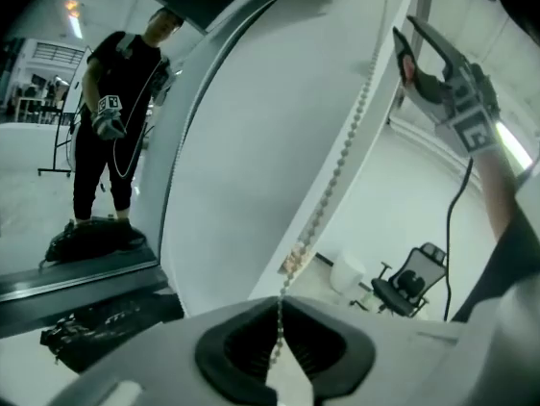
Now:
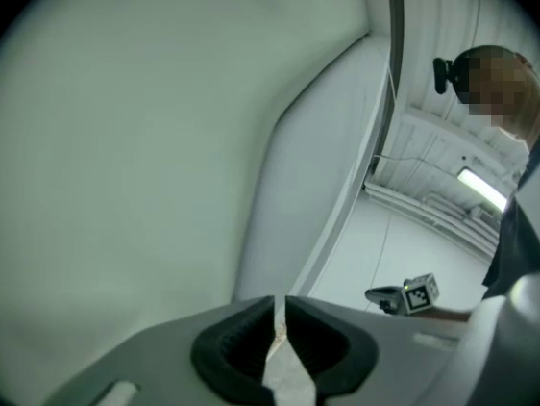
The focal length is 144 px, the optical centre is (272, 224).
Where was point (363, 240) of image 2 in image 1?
[385, 178]
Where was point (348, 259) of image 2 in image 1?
[368, 196]
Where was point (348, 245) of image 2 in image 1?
[369, 182]
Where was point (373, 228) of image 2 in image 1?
[396, 167]
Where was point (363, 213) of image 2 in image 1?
[387, 149]
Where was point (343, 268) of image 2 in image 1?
[362, 206]
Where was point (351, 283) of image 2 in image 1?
[369, 221]
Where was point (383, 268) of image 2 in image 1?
[403, 210]
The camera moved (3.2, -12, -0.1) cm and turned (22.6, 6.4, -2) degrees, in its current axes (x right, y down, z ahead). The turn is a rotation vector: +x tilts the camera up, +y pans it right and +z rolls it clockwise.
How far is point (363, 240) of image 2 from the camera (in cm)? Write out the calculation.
In image 1: (385, 178)
Lens distortion: too large to triangulate
Depth ≈ 219.9 cm
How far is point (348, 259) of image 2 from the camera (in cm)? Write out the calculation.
In image 1: (368, 196)
Lens distortion: too large to triangulate
Depth ≈ 219.8 cm
